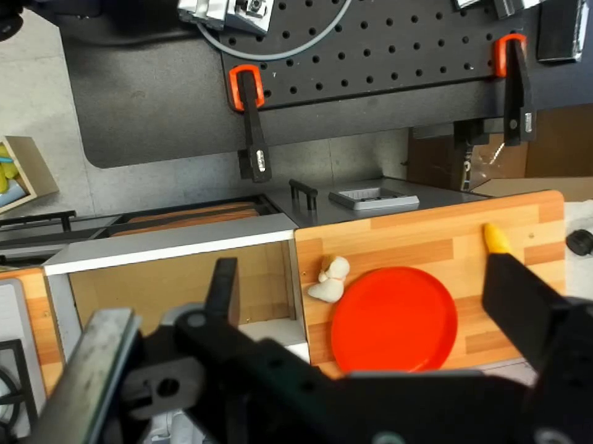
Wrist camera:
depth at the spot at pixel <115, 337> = 103 mm
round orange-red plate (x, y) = <395, 317>
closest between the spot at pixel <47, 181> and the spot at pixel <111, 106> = the spot at pixel <111, 106>
